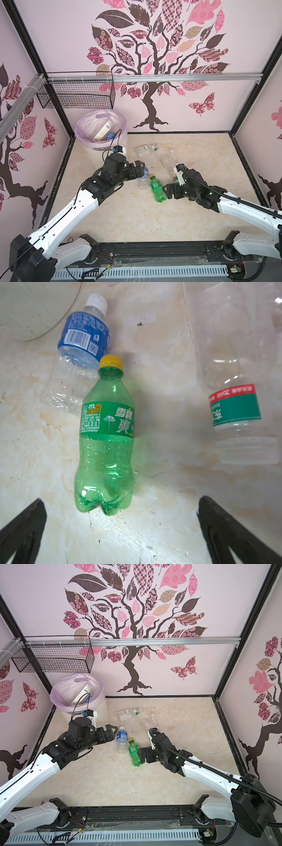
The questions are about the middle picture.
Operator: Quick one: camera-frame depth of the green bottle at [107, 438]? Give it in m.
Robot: 0.151 m.
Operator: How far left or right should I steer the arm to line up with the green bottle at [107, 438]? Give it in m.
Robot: 0.011 m to the left.
